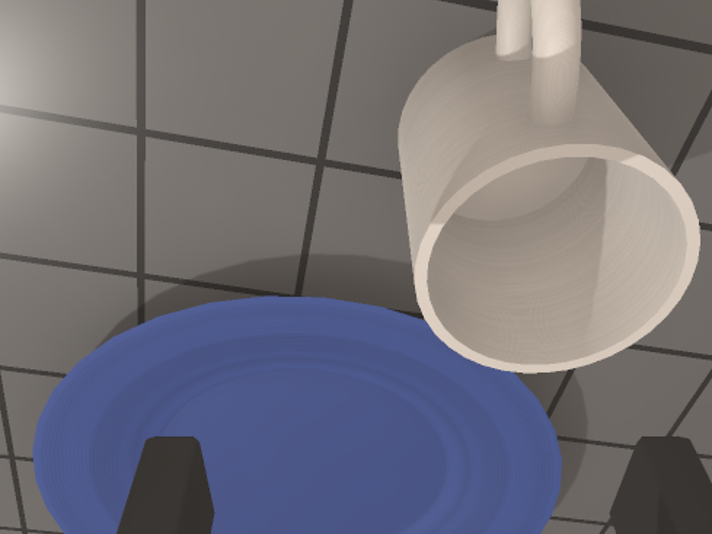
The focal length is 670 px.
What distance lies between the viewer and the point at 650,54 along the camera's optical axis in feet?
0.676

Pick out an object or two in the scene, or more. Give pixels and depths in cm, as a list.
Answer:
- mug (545, 224): 22.5 cm
- plate (303, 429): 30.0 cm

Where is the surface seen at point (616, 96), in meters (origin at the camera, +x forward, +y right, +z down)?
(0.214, 0.083, -0.054)

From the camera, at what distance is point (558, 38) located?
13.7 centimetres

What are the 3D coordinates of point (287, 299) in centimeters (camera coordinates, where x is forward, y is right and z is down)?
(23.9, -2.4, 1.1)

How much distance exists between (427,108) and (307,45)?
0.044 metres

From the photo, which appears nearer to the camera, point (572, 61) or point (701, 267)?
point (572, 61)

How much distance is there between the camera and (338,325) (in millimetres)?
250

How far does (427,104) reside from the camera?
0.632 feet

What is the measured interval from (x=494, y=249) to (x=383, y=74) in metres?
0.067

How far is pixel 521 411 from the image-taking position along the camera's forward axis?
0.275 meters

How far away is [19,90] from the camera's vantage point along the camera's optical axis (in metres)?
0.213

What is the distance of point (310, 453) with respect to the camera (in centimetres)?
31.0

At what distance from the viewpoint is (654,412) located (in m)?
0.300

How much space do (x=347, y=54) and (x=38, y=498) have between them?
271mm

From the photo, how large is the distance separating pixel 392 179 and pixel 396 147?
0.012 m

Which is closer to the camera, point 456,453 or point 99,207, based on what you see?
point 99,207
